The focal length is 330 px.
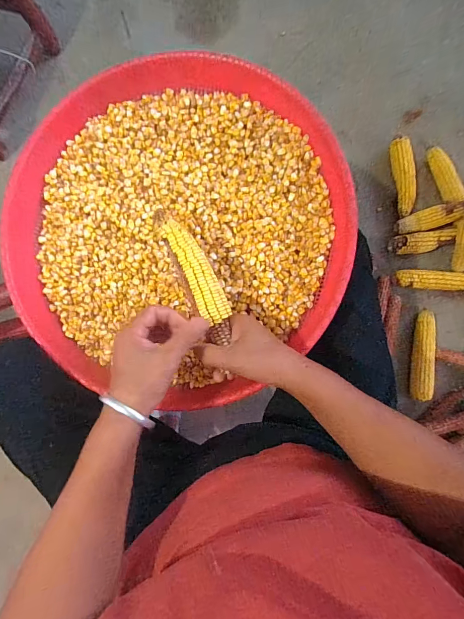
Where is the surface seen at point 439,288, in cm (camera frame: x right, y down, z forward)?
(49.0, -4.9, 79.2)

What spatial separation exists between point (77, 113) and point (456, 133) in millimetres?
881

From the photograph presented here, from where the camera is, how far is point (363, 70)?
33.43 inches

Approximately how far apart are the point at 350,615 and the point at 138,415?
22.0cm

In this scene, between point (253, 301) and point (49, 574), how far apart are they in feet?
1.121

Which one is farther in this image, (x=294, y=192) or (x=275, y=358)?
(x=294, y=192)

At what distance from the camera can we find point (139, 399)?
0.320 meters

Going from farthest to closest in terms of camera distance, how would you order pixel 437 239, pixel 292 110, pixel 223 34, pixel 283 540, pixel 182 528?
pixel 223 34
pixel 437 239
pixel 292 110
pixel 182 528
pixel 283 540

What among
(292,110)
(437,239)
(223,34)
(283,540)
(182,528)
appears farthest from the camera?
(223,34)

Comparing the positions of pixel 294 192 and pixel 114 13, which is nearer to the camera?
pixel 294 192

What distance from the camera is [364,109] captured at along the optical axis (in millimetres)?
865

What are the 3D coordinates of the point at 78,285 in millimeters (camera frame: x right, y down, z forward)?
(-222, -34, 482)

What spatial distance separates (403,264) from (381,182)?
21.5 centimetres

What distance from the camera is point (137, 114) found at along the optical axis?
0.484 m

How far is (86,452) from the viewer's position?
309mm

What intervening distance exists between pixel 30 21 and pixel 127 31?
0.238m

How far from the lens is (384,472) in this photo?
1.033ft

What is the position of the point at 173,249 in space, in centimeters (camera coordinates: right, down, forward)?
(-6.7, -6.9, 38.3)

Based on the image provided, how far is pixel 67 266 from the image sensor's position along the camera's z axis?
0.484m

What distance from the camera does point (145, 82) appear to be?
47.8 cm

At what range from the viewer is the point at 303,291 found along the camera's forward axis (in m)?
0.453

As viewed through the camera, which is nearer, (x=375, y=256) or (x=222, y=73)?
(x=222, y=73)

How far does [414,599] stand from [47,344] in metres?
0.441
